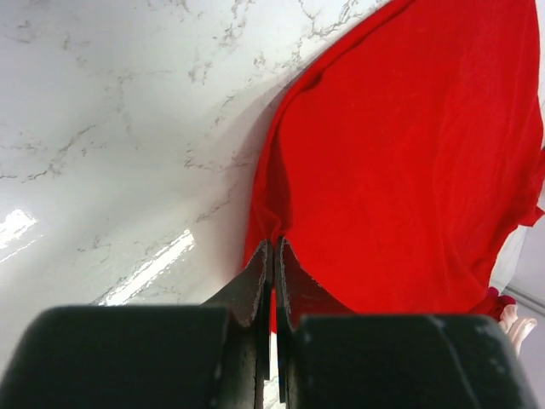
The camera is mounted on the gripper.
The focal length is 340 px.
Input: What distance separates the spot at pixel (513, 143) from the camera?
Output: About 42 cm
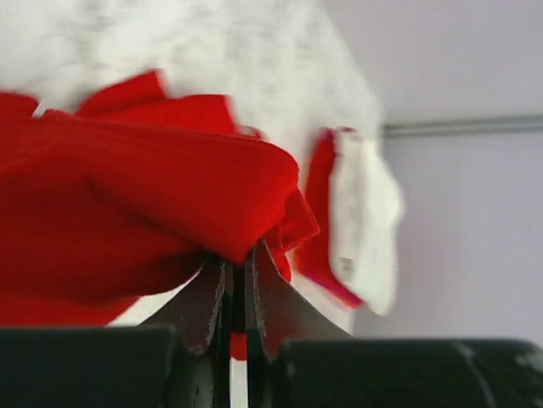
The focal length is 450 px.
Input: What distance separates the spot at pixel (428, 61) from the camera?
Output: About 80 cm
